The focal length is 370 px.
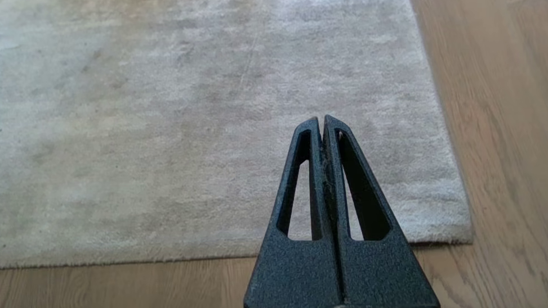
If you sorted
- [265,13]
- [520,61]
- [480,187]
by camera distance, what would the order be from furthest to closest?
[265,13], [520,61], [480,187]

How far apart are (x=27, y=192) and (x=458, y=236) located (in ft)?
3.00

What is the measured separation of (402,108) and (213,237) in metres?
0.52

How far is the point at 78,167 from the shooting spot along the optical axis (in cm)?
84.7

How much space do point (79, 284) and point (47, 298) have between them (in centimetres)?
6.3

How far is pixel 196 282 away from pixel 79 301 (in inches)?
9.07

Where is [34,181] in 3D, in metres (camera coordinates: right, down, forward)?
(-0.541, 0.063, 0.840)

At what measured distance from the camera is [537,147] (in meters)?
0.77

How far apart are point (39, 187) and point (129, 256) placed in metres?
0.28

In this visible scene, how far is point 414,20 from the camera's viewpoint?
0.98m

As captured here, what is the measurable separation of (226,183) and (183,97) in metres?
0.27

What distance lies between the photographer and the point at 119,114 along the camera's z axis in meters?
0.91

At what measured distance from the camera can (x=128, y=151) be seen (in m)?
0.86

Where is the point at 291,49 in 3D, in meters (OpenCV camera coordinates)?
(0.046, -0.276, 0.959)

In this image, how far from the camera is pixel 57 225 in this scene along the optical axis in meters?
0.79

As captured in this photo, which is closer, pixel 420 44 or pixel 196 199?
pixel 196 199

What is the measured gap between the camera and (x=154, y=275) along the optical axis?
2.387 ft

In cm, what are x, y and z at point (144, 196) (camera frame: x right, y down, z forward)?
(-28.0, 9.4, 79.8)

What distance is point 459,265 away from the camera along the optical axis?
67.4 centimetres

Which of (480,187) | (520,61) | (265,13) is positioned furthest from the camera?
(265,13)

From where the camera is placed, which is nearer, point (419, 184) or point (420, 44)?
point (419, 184)

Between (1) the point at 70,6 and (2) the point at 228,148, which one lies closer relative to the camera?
(2) the point at 228,148

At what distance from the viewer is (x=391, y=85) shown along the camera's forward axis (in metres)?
0.88
